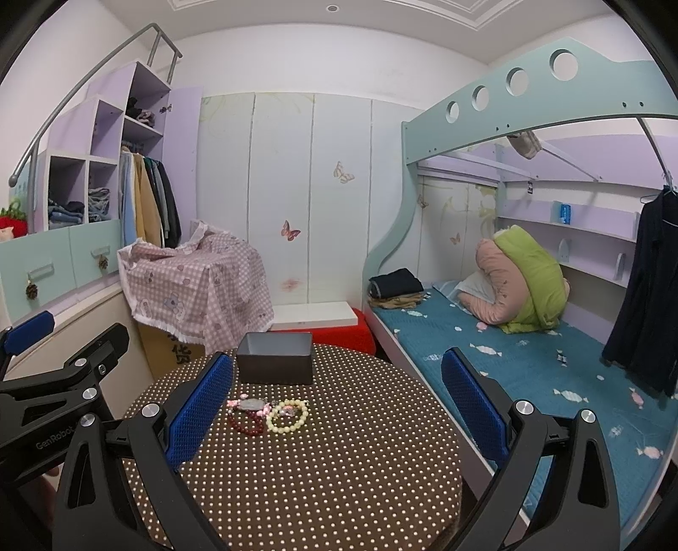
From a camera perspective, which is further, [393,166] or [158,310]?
[393,166]

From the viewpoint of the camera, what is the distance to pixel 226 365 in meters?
0.104

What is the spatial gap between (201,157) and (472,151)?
1.999 meters

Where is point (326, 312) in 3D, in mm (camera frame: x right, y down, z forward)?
(-52, 191, 1659)

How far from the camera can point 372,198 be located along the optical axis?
1.707 m

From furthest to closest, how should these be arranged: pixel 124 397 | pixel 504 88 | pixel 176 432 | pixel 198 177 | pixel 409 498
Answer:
pixel 198 177 > pixel 124 397 > pixel 504 88 > pixel 409 498 > pixel 176 432

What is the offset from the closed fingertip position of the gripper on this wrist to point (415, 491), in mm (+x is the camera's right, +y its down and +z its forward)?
(100, 225, 109)

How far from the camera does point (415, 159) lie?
1.482 m

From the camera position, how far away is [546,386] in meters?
0.730

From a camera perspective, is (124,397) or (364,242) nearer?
(124,397)

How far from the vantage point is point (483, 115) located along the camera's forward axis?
78.7 cm

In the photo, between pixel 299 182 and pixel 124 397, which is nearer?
pixel 124 397

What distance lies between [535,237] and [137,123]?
2608 mm

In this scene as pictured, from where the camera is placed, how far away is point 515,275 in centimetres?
120.6

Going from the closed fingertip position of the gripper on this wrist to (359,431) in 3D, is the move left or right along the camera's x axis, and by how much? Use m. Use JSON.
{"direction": "right", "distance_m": 0.038}

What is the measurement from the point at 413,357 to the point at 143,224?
1449mm

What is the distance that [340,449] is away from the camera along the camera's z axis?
323mm

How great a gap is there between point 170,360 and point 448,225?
198.4cm

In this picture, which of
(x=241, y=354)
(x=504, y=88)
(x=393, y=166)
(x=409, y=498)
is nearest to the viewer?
(x=409, y=498)

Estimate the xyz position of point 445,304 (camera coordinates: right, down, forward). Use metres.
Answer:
(0.748, 0.146, 1.658)

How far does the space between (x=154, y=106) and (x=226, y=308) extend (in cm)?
154.1

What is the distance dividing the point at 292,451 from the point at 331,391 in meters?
0.155

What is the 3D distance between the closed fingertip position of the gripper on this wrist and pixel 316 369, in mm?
430

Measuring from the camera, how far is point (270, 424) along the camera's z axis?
0.363 metres

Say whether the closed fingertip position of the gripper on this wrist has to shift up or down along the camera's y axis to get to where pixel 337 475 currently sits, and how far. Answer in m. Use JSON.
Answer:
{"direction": "down", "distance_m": 0.218}

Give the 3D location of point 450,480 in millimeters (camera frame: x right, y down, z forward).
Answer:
(152, 258, 243)

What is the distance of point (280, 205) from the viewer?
1629 millimetres
